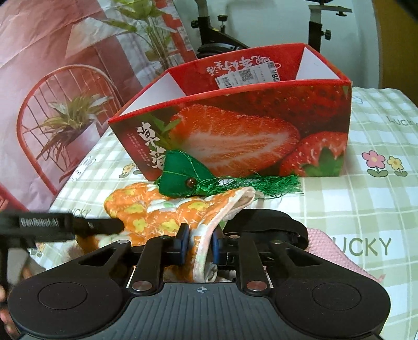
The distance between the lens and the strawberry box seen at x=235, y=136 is 21.3cm.
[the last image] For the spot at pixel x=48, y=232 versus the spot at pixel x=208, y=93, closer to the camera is the spot at pixel x=48, y=232.
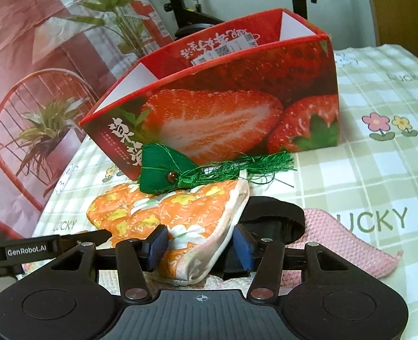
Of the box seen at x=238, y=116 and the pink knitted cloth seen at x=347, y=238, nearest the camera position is the pink knitted cloth.
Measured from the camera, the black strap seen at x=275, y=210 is 14.7cm away.
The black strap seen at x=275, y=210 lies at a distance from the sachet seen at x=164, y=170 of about 12.9cm.
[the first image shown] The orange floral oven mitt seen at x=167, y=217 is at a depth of 16.2cm.
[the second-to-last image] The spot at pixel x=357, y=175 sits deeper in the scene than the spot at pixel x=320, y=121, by 3.2cm.
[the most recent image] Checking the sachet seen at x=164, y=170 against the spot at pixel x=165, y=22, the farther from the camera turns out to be the spot at pixel x=165, y=22.
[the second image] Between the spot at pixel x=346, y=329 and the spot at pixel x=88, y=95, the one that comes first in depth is the spot at pixel x=346, y=329.
